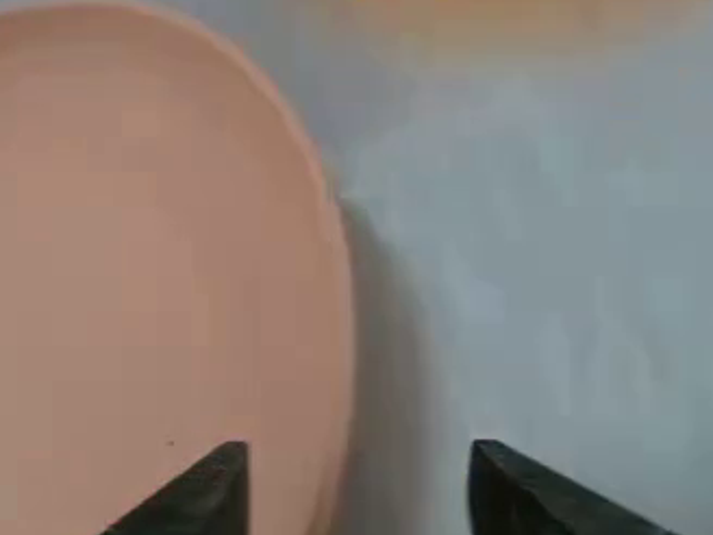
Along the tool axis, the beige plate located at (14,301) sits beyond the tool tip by 76 mm.
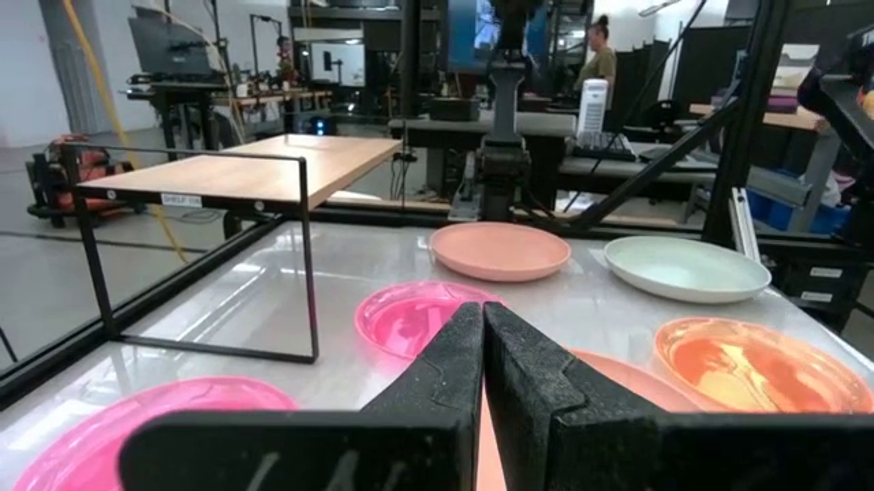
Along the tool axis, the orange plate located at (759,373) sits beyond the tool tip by 224 mm.
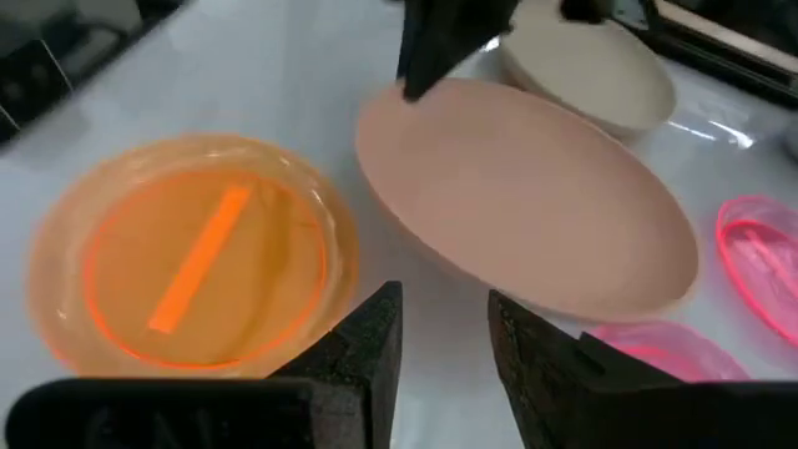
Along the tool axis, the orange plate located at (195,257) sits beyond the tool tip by 105 mm.
